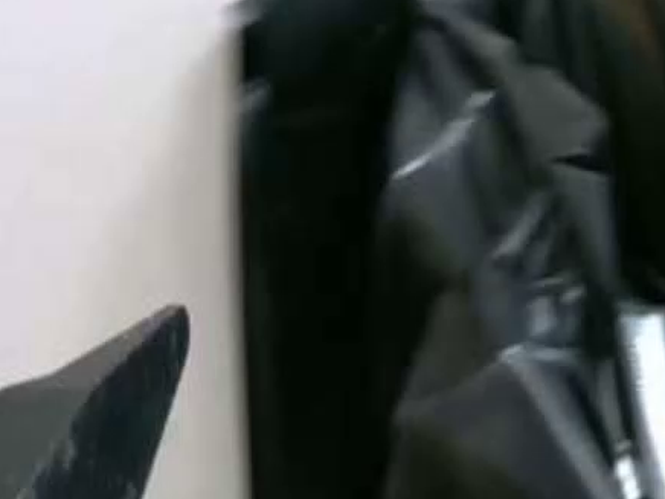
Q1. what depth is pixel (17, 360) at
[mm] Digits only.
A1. 382

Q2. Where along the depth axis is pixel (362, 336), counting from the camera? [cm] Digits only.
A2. 37.7

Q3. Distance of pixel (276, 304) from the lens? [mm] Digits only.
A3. 382

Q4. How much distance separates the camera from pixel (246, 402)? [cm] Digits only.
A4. 40.3

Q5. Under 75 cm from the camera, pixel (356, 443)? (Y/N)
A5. Y

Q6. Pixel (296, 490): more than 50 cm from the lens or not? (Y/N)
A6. N

